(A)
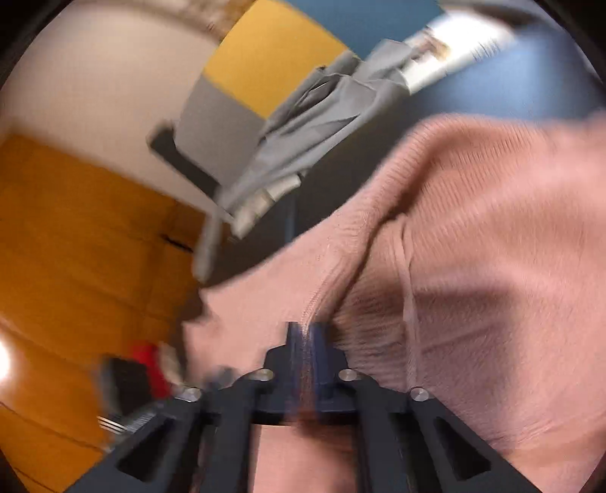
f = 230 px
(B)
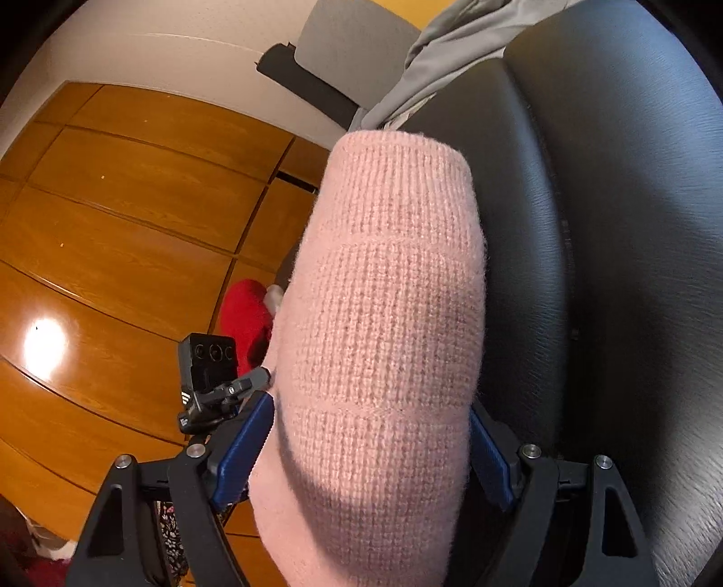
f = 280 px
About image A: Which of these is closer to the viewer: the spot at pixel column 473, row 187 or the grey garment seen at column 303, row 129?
spot at pixel column 473, row 187
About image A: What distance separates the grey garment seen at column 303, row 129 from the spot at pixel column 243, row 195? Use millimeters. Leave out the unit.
308
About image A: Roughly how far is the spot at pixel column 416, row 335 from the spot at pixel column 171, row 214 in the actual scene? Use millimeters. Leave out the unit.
1471
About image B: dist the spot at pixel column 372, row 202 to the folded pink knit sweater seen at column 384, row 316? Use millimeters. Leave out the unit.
45
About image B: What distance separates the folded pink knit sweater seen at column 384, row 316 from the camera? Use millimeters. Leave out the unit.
89
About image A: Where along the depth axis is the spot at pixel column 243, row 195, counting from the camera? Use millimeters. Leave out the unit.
738
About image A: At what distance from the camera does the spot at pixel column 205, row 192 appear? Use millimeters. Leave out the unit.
1065
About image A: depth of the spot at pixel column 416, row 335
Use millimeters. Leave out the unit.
110
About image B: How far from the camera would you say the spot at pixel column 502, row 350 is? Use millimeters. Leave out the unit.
116
